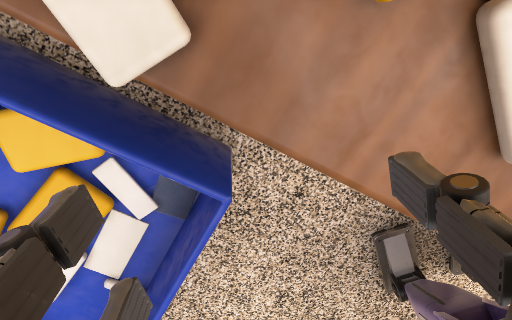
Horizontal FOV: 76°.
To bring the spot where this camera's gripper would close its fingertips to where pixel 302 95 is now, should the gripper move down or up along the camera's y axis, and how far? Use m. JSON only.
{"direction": "up", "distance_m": 0.075}

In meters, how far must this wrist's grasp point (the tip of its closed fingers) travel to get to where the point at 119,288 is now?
0.073

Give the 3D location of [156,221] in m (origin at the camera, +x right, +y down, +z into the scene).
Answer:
(-0.233, 0.144, 0.768)

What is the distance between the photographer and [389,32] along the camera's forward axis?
0.242 meters

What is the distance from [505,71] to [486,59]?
16 mm

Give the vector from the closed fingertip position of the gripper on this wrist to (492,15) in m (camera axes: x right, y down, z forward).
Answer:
(0.161, -0.122, 0.069)

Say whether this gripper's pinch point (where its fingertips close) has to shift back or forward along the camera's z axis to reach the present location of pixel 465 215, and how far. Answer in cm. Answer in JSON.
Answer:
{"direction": "back", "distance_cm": 5.2}

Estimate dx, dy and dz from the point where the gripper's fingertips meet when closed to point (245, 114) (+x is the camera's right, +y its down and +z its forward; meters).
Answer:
(-0.007, -0.061, 0.108)

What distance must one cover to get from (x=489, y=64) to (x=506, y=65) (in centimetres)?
1.2

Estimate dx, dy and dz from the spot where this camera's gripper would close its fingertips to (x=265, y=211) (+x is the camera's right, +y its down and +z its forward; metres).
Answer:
(0.024, 0.101, 0.644)

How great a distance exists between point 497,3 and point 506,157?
5.03 inches

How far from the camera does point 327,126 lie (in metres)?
0.269

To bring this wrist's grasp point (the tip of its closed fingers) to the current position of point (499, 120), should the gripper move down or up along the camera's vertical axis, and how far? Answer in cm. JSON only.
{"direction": "up", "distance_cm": 5.6}

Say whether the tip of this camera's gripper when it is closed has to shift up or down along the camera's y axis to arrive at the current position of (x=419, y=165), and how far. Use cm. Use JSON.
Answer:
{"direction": "up", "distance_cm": 2.2}

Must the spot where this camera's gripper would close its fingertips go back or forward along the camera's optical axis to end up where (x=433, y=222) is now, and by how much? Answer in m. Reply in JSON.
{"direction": "back", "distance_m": 0.028}

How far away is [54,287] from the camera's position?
0.353 feet

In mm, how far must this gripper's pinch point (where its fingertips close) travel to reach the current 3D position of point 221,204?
381

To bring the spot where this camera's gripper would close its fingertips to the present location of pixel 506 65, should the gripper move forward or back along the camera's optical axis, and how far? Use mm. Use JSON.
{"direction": "forward", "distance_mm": 80}

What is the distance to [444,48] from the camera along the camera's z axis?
24.9 cm

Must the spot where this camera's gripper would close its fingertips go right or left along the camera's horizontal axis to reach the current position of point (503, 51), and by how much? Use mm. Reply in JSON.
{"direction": "right", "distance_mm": 174}
